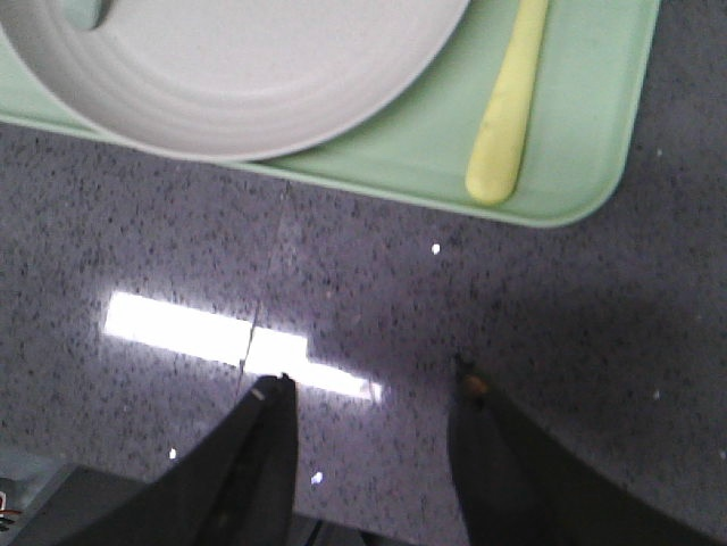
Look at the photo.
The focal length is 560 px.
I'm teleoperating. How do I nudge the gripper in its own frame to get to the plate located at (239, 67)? 62 millimetres left, 62 millimetres up, 184 millimetres forward
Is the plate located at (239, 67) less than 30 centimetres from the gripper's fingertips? Yes
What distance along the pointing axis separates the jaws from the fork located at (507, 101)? 162 millimetres
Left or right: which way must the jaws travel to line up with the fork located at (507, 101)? Right
